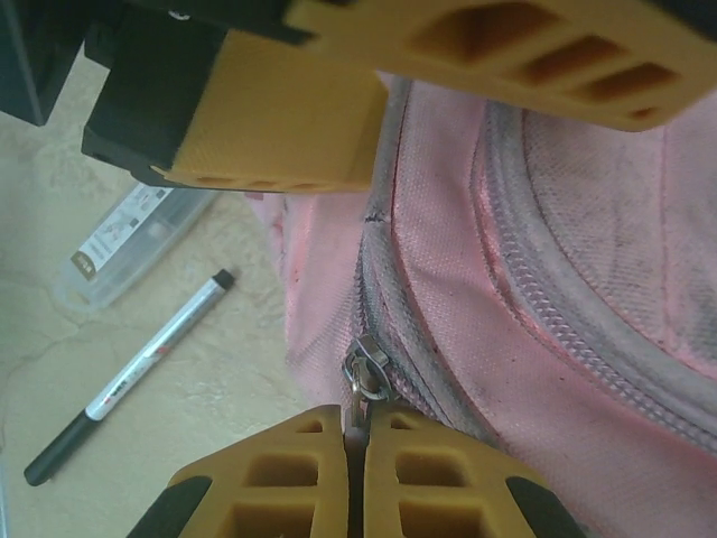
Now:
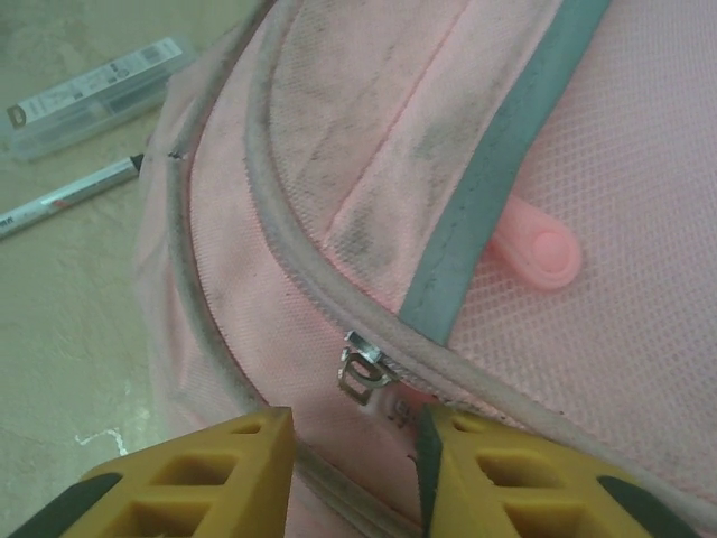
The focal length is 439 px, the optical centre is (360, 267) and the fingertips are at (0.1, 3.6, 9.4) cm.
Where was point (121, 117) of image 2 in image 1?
[182, 229]
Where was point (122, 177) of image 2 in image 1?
[212, 301]
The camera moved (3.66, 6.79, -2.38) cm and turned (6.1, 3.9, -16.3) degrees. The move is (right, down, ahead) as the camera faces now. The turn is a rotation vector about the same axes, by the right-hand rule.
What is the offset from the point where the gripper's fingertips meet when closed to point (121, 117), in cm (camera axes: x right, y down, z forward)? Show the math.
Match in image 1: (182, 229)
Lens distortion: small
Corrected for the turn = (182, 229) rotated by (-6.1, -3.9, 16.3) degrees = (160, 221)
Disparity in y = 221 - 117 = 104 px
Pixels from centre = 221 - 267 = -46 px
Depth = (focal length * move down - pixels from centre * move ahead) / disparity = (439 * 6.79 - (-46) * (-2.38)) / 104 = (2980.81 - 109.48) / 104 = 2871.33 / 104 = 27.6 cm
Right of the camera: about -15.2 cm
Down from the camera: about -9.6 cm
From the fingertips = (right, down, depth) - fingertips = (-15.2, -9.6, 27.6) - (0.1, 3.6, 9.4) = (-15.3, -13.2, 18.2) cm
Is that point where the fingertips would close? no
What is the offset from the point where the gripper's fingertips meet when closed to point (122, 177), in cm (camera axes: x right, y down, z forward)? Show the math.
Match in image 1: (212, 301)
Lens distortion: small
Corrected for the turn = (212, 301) rotated by (-6.1, -3.9, 16.3) degrees = (166, 300)
Disparity in y = 300 - 177 = 123 px
Pixels from centre = 300 - 267 = 33 px
Depth = (focal length * move down - pixels from centre * move ahead) / disparity = (439 * 6.79 - 33 * (-2.38)) / 123 = (2980.81 - (-78.54)) / 123 = 3059.35 / 123 = 24.9 cm
Right of the camera = (x - centre x) * depth / focal length = (122 - 360) * 24.9 / 439 = -13.5 cm
Down from the camera = (y - centre y) * depth / focal length = (177 - 267) * 24.9 / 439 = -5.1 cm
From the fingertips = (right, down, depth) - fingertips = (-13.5, -5.1, 24.9) - (0.1, 3.6, 9.4) = (-13.6, -8.7, 15.5) cm
Is that point where the fingertips would close? no
